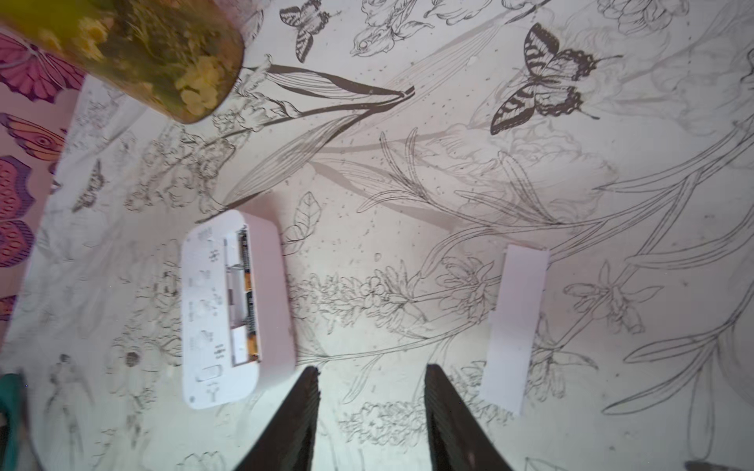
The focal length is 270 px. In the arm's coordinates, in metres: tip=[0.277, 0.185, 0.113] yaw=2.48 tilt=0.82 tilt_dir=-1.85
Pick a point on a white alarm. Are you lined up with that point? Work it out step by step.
White alarm: pixel (239, 352)
Where the gripper would land, going straight down: (427, 348)
Gap right in the image: about -0.129 m
Gap up in the image: about -0.004 m
Image right, in the arm's axes = (cos(yaw), sin(yaw)) = (cos(2.48), sin(2.48)) = (-0.789, 0.614)
Image up, in the arm's axes = (-sin(yaw), cos(yaw)) = (-0.614, -0.789)
Move = gap right * image right + gap up * image up = -0.129 * (-0.789, 0.614) + (-0.004) * (-0.614, -0.789) = (0.104, -0.076) m
New position = tip + move = (0.277, 0.185) + (0.104, -0.076) = (0.381, 0.109) m
Length of the move = sqrt(0.104^2 + (-0.076)^2) = 0.129 m
Lined up (within 0.02 m)? 0.129 >= 0.02, so no
